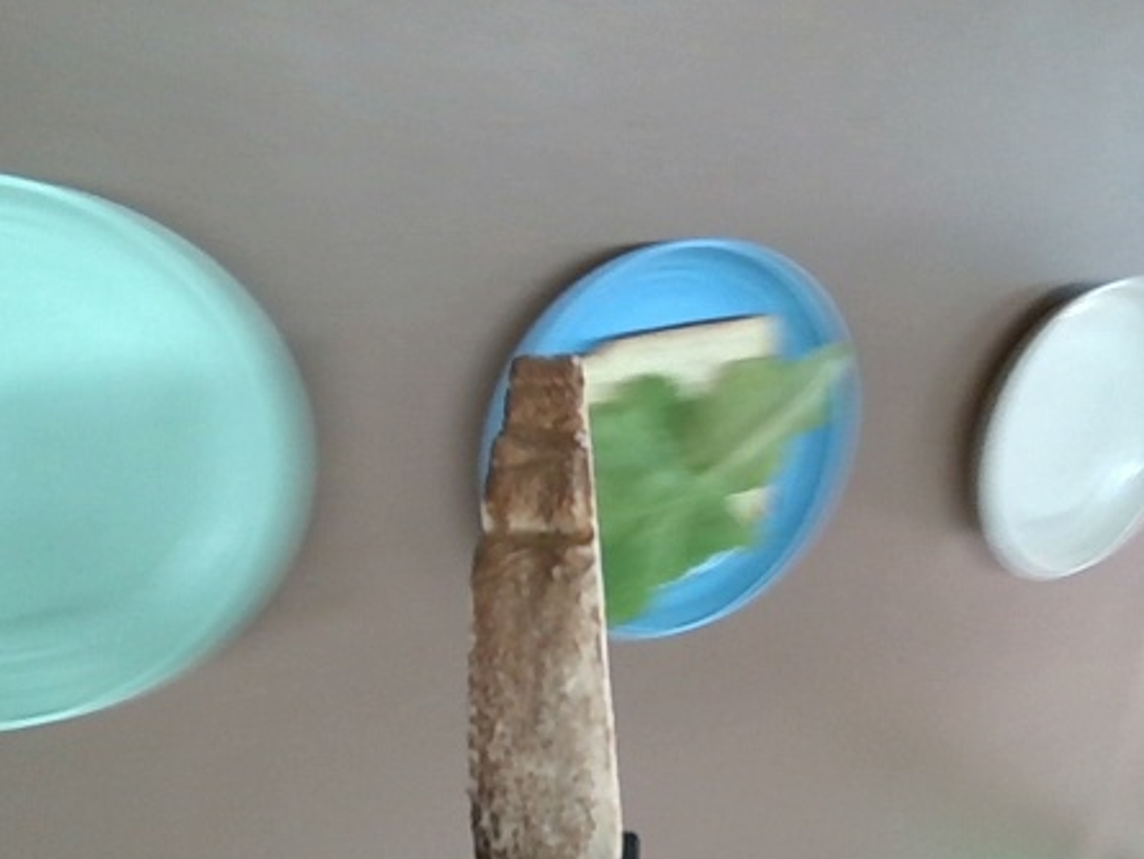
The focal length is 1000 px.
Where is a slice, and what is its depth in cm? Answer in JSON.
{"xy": [546, 682], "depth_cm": 12.8}
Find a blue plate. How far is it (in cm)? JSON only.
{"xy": [821, 469], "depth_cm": 54.0}
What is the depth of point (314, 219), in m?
0.39
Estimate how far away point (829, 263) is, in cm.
52.5
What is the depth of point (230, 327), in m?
0.37
